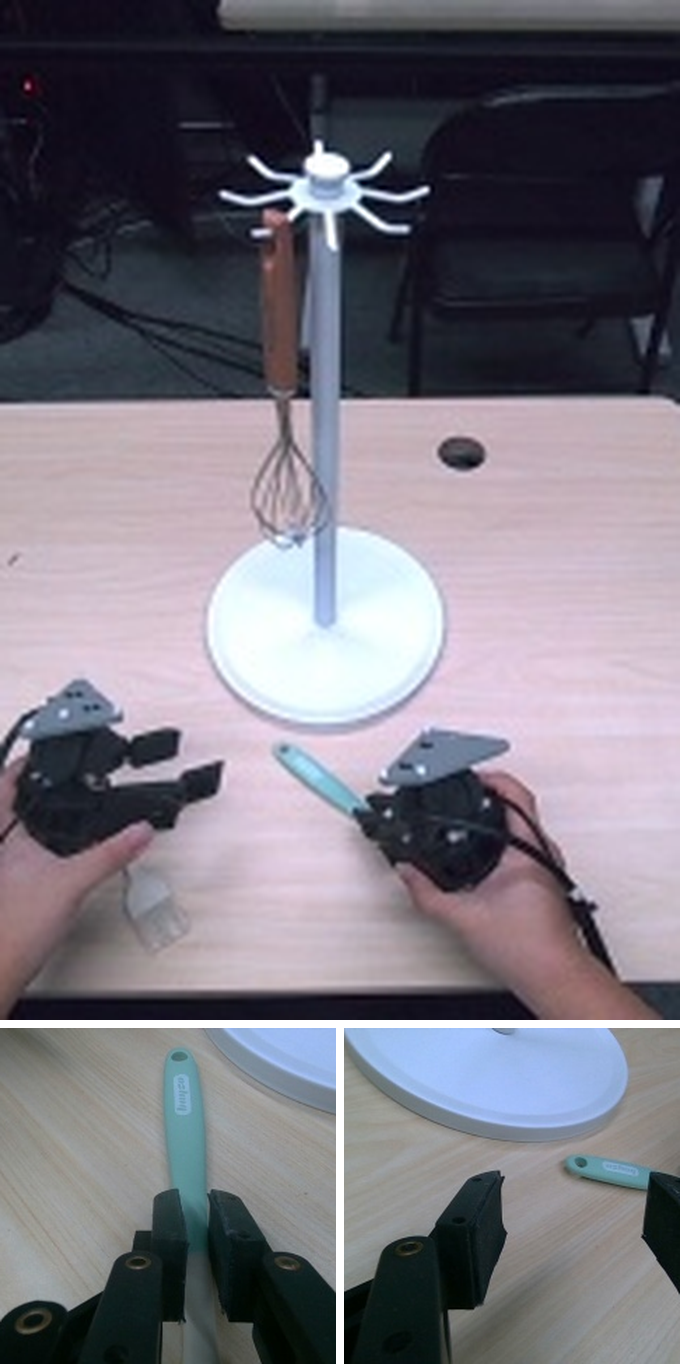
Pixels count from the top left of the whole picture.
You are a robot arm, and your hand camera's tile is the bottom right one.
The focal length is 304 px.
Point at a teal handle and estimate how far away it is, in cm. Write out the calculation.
Location: (609, 1171)
Edge pixels: (604, 1181), (609, 1159)
Size in the image = sqrt((609 - 604)**2 + (1181 - 1159)**2) = 23 px
Physical size ~ 1.4 cm
Distance from the camera = focal length * physical size / size in the image = 304 * 1.4 / 23 = 18.5 cm
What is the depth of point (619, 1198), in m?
0.19
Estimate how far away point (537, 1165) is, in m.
0.18
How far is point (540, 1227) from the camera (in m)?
0.16
